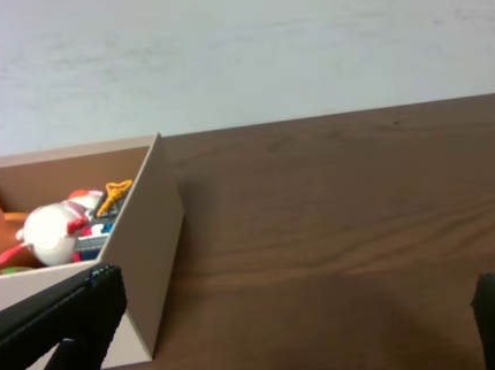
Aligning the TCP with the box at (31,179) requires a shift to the left.
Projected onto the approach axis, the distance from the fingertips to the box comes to ten inches.
